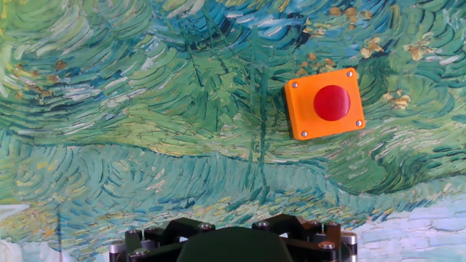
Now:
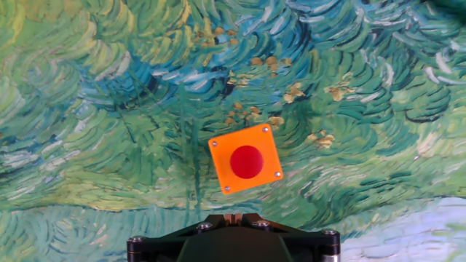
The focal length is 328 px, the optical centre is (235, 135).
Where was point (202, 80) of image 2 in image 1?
[277, 26]
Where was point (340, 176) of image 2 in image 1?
[413, 140]
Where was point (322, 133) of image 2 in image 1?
[398, 93]
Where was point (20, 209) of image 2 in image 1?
[77, 145]
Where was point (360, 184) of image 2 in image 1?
[433, 150]
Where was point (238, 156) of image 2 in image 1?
[322, 96]
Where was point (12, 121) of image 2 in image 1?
[78, 51]
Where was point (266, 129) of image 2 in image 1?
[351, 73]
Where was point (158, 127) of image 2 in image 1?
[227, 72]
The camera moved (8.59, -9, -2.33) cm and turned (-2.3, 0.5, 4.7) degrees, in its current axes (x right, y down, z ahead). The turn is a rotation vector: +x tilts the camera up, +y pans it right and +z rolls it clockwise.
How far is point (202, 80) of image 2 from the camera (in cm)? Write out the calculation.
In image 1: (277, 26)
Lens distortion: small
Corrected for the turn = (277, 26) rotated by (2.3, -0.5, -4.7) degrees = (265, 8)
Disparity in y = 8 − 80 = -72 px
Pixels from centre = 8 − 135 = -127 px
Depth = (focal length × move down − pixels from centre × move ahead) / disparity = (328 × (-9) − (-127) × (-2.33)) / (-72) = (-2952 − 295.91) / (-72) = -3247.91 / (-72) = 45.1 cm
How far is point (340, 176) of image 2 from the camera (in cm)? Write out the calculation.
In image 1: (413, 140)
Lens distortion: small
Corrected for the turn = (413, 140) rotated by (2.3, -0.5, -4.7) degrees = (409, 112)
Disparity in x = 409 − 340 = 69 px
Pixels from centre = 409 − 235 = 174 px
Depth = (focal length × move right − pixels from centre × move ahead) / disparity = (328 × 8.59 − 174 × (-2.33)) / 69 = (2817.52 − (-405.42)) / 69 = 3222.94 / 69 = 46.7 cm
